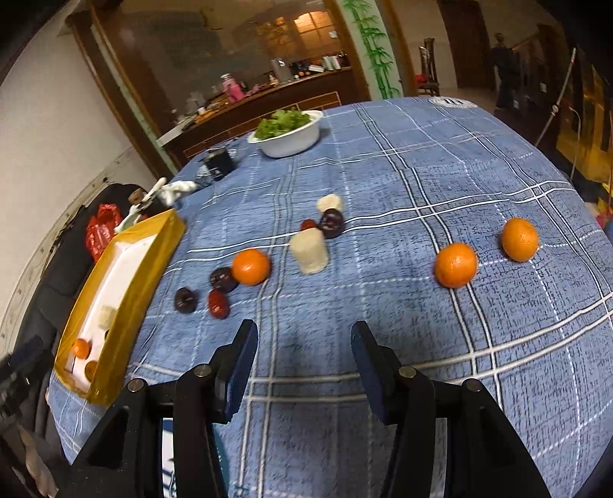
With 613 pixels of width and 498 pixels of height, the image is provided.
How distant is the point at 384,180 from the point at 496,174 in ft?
0.491

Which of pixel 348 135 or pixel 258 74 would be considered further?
pixel 258 74

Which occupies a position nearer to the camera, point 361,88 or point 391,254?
point 391,254

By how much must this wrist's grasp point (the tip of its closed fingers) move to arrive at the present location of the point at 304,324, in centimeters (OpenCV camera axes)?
(0.0, 0.9, 4.7)

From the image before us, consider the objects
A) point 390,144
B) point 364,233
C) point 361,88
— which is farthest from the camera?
point 361,88

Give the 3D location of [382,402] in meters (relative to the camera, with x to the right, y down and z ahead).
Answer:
(0.026, 0.045, 0.064)

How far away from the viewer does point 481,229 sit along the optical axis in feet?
0.556

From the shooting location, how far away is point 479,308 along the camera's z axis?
5.17 inches

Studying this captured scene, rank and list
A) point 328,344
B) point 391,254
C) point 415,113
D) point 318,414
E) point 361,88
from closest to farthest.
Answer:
1. point 318,414
2. point 328,344
3. point 391,254
4. point 415,113
5. point 361,88

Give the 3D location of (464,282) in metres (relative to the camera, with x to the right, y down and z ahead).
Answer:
(0.114, 0.013, 0.138)

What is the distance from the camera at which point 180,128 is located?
1.054 meters

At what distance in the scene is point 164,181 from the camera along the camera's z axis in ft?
1.408

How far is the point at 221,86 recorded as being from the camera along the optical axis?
3.387 ft

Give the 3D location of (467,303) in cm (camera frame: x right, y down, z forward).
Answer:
(11.9, 2.9, 13.9)

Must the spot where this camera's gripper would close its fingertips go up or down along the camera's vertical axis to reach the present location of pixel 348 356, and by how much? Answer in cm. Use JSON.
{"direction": "down", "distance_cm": 2.5}

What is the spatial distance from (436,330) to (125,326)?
1.048ft

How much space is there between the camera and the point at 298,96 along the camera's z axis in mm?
923

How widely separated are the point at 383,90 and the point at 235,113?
797mm

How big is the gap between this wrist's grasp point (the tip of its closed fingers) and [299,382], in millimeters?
49

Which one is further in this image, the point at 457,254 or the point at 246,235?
the point at 246,235

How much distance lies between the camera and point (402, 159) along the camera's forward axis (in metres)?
0.280

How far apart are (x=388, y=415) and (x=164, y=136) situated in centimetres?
158.4

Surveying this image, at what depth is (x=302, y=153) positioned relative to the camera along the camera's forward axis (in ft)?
1.273

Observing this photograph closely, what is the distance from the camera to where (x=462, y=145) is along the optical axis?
25.3 centimetres

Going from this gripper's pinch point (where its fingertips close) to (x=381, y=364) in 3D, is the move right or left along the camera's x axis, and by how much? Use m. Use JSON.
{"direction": "right", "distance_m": 0.028}

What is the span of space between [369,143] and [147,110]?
4.914 feet

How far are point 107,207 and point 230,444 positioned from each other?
3.250 feet
